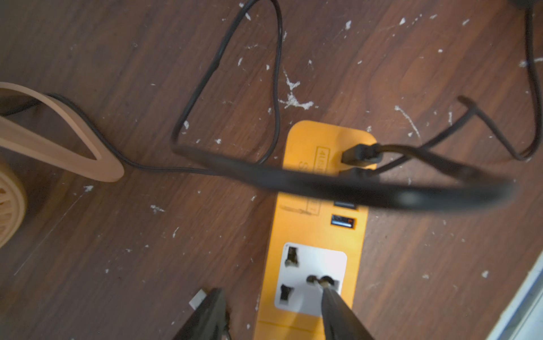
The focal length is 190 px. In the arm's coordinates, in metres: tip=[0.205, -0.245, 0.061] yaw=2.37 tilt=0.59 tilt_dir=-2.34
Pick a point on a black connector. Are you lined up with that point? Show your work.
Black connector: at (362, 155)
Where the gripper would land: (271, 280)
Gap right in the image ≈ 0.045 m
Gap up in the image ≈ 0.059 m
Image right, in the arm's axes = (cos(yaw), sin(yaw)) = (cos(2.37), sin(2.37)) = (-0.717, 0.697)
Image up, in the arm's axes = (-sin(yaw), cos(yaw)) = (-0.697, -0.717)
Move = gap right * image right + gap up * image up = 0.045 * (-0.717, 0.697) + 0.059 * (-0.697, -0.717) = (-0.073, -0.011) m
New position = tip + move = (0.205, -0.245) + (-0.073, -0.011) = (0.132, -0.256) m
Distance to move = sqrt((-0.073)^2 + (-0.011)^2) = 0.074 m
Lined up (within 0.02 m)? 0.074 >= 0.02, so no
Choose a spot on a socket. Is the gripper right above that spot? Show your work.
Socket: at (298, 292)
Where the gripper would land: (271, 280)
Gap right in the image ≈ 0.015 m
Gap up in the image ≈ -0.005 m
Image right, in the arm's axes = (cos(yaw), sin(yaw)) = (cos(2.37), sin(2.37)) = (-0.717, 0.697)
Image up, in the arm's axes = (-sin(yaw), cos(yaw)) = (-0.697, -0.717)
Move = gap right * image right + gap up * image up = 0.015 * (-0.717, 0.697) + (-0.005) * (-0.697, -0.717) = (-0.007, 0.014) m
New position = tip + move = (0.205, -0.245) + (-0.007, 0.014) = (0.198, -0.231) m
Distance to move = sqrt((-0.007)^2 + 0.014^2) = 0.016 m
Lined up (within 0.02 m)? 0.016 < 0.02, so yes
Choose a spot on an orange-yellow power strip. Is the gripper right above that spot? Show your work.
Orange-yellow power strip: at (317, 229)
Where the gripper would land: (271, 280)
Gap right in the image ≈ 0.027 m
Gap up in the image ≈ 0.024 m
Image right, in the arm's axes = (cos(yaw), sin(yaw)) = (cos(2.37), sin(2.37)) = (-0.717, 0.697)
Image up, in the arm's axes = (-sin(yaw), cos(yaw)) = (-0.697, -0.717)
Move = gap right * image right + gap up * image up = 0.027 * (-0.717, 0.697) + 0.024 * (-0.697, -0.717) = (-0.036, 0.002) m
New position = tip + move = (0.205, -0.245) + (-0.036, 0.002) = (0.169, -0.243) m
Distance to move = sqrt((-0.036)^2 + 0.002^2) = 0.036 m
Lined up (within 0.02 m)? 0.036 >= 0.02, so no
